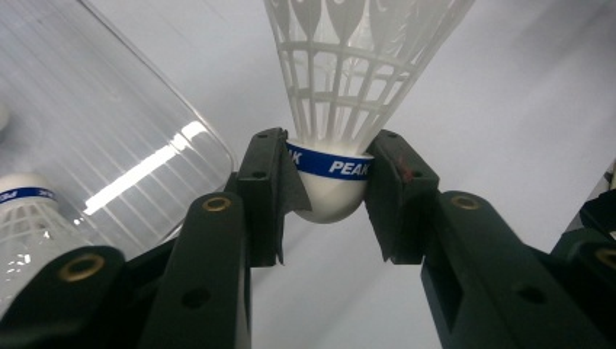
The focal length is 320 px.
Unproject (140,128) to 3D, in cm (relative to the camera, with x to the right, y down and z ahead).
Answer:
(-10.5, -2.9, 19.6)

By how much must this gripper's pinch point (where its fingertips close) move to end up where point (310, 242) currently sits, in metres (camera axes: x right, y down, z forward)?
(-0.004, 0.046, 0.089)

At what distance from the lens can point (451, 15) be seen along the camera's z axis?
81mm

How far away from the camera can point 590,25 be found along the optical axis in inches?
10.64

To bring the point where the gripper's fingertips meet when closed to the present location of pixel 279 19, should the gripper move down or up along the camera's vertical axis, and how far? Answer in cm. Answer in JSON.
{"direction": "up", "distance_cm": 3.7}

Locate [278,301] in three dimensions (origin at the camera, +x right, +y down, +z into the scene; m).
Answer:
(-0.018, 0.075, 0.186)

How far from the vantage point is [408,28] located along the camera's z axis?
0.259ft

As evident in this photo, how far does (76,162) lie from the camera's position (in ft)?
0.610

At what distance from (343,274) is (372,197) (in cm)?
11.0

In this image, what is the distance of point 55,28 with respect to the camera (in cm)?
20.2

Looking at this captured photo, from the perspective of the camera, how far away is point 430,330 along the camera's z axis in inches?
7.71

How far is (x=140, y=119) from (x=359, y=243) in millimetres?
159

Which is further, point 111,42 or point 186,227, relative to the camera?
point 111,42

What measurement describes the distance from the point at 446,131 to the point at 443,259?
176mm

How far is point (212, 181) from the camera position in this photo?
7.71 inches

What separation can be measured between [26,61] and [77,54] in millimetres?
28

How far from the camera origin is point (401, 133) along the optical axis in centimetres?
22.2

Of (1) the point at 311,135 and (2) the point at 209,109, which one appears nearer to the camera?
(1) the point at 311,135

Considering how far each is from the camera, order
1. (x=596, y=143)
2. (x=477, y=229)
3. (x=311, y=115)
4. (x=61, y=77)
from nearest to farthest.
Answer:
1. (x=477, y=229)
2. (x=311, y=115)
3. (x=61, y=77)
4. (x=596, y=143)

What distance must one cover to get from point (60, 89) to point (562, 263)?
254 millimetres

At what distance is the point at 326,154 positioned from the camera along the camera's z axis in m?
0.094

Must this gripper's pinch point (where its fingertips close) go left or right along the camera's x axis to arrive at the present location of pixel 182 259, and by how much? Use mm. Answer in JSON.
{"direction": "left", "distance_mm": 29}

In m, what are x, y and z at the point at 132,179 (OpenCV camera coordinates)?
(-0.105, 0.003, 0.189)

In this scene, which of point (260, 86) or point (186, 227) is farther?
point (260, 86)

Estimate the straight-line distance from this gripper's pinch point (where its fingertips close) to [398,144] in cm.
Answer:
2.6

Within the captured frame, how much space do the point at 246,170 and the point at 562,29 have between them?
31.8cm

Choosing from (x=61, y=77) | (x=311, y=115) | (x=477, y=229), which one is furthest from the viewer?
(x=61, y=77)
